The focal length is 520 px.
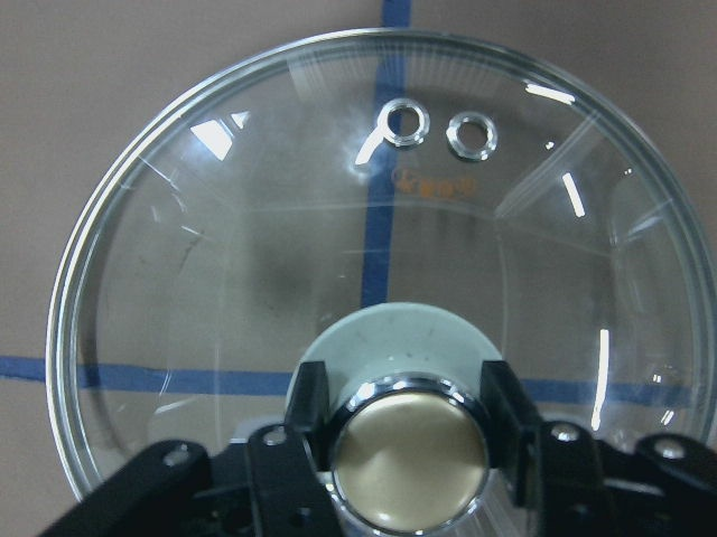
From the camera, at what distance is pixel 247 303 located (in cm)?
19.5

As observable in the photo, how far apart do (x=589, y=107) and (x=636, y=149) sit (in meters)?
0.02

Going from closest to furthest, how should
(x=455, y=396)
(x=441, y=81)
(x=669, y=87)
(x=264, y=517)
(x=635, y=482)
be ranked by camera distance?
1. (x=264, y=517)
2. (x=635, y=482)
3. (x=455, y=396)
4. (x=441, y=81)
5. (x=669, y=87)

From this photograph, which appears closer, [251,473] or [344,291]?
[251,473]

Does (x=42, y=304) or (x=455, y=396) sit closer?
(x=455, y=396)

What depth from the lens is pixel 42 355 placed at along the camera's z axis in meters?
0.20

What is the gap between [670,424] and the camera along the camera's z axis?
0.684 ft

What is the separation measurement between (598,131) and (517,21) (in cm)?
4.9

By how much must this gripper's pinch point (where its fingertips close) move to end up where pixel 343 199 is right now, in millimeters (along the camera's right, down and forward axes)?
(-20, -62, 26)

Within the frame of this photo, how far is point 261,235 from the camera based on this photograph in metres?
0.19

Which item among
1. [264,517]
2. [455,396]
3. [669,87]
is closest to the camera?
[264,517]

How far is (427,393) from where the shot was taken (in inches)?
4.96

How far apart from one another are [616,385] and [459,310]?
0.240 ft

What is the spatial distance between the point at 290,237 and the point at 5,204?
0.341 ft

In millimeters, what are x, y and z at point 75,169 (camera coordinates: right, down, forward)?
(-105, -35, 187)

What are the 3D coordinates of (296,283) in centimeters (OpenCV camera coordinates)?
(-2.7, 0.6, 19.5)

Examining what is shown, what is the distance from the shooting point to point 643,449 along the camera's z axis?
103mm

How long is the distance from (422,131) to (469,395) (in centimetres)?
9.2

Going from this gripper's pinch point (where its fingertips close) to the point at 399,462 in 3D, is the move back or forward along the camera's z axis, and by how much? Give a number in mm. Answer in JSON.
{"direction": "back", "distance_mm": 31}

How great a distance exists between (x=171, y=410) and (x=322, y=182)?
0.350 feet

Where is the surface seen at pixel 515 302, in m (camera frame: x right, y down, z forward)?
(0.058, 0.014, 0.205)

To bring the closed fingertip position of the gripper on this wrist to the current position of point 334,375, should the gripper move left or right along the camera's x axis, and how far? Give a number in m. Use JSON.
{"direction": "left", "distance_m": 0.021}

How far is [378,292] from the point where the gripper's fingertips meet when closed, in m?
0.05

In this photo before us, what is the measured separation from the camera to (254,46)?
183 millimetres

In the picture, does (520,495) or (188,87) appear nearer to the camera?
(520,495)

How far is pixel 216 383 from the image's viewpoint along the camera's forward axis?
0.672 feet

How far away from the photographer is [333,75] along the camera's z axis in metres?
0.17
